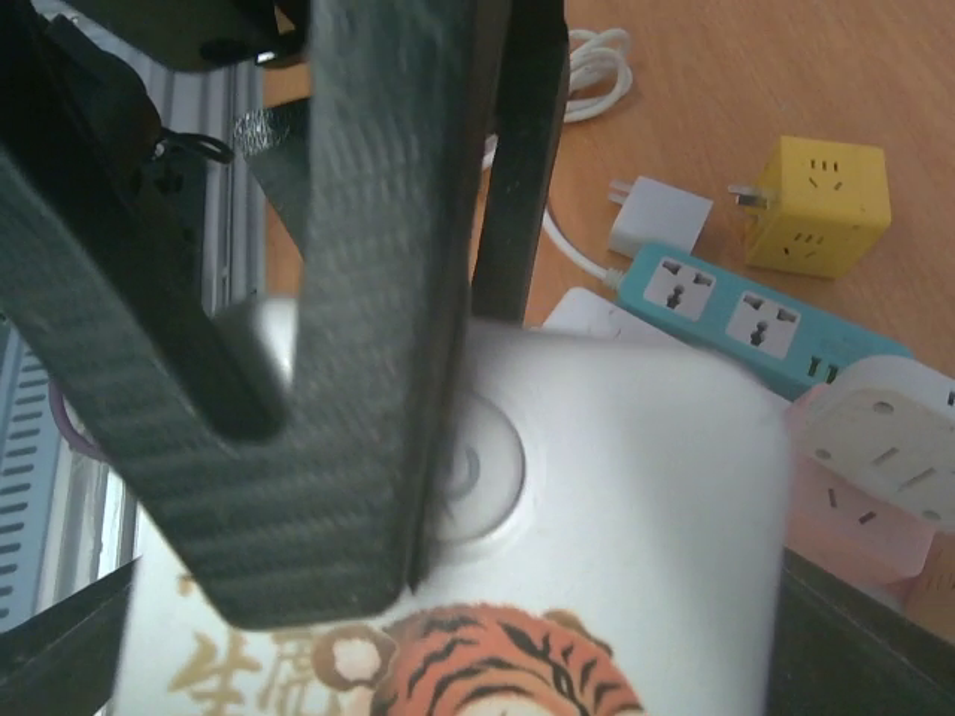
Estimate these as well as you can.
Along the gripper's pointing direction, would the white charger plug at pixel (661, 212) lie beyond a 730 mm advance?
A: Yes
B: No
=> B: No
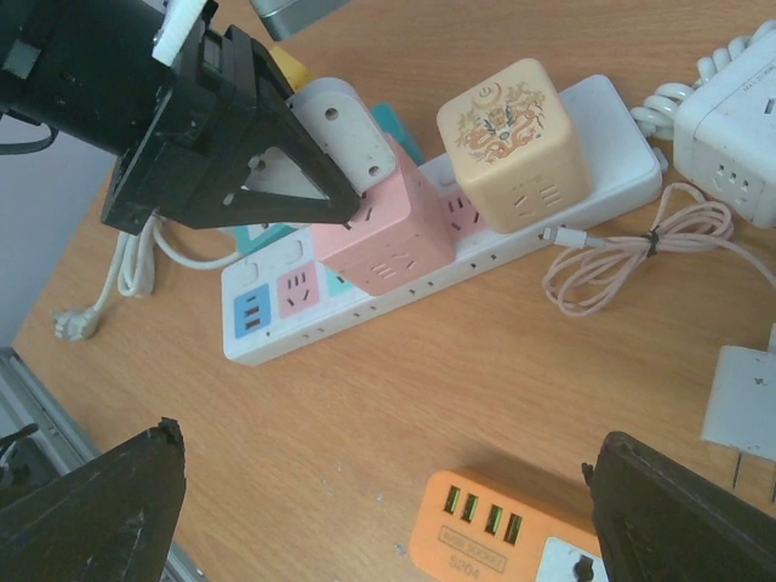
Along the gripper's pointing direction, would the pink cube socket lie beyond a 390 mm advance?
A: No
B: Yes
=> A: No
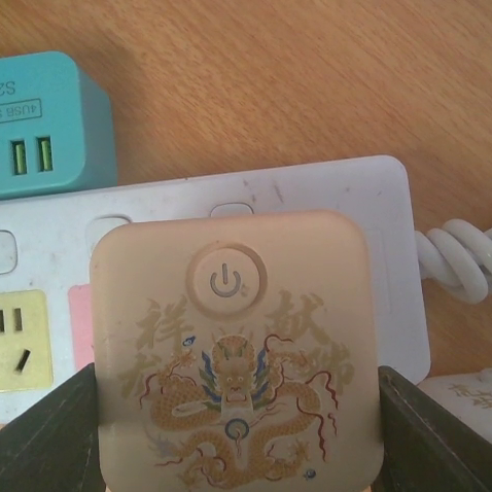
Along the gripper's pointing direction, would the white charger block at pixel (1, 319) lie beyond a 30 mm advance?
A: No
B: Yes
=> B: Yes
